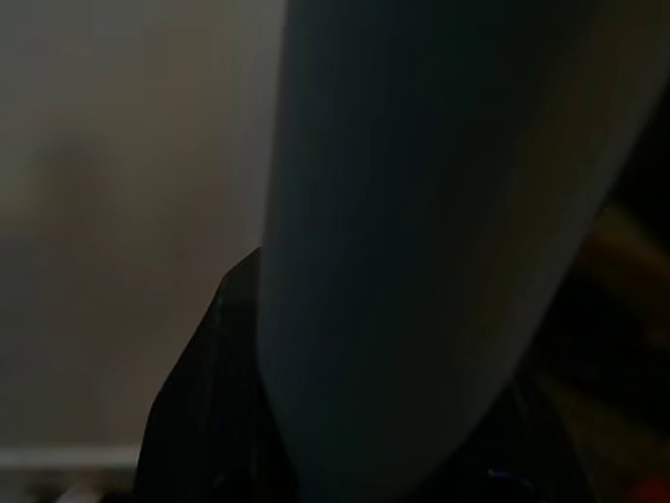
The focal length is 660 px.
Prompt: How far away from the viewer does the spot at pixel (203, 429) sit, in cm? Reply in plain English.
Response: The estimated depth of the spot at pixel (203, 429) from the camera is 6.5 cm.

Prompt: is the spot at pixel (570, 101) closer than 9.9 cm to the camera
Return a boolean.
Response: True

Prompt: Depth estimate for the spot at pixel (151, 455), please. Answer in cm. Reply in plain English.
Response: The camera is separated from the spot at pixel (151, 455) by 6.5 cm.

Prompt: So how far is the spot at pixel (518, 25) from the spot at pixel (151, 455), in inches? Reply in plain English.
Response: A string stretched from the spot at pixel (518, 25) to the spot at pixel (151, 455) would measure 2.0 in.

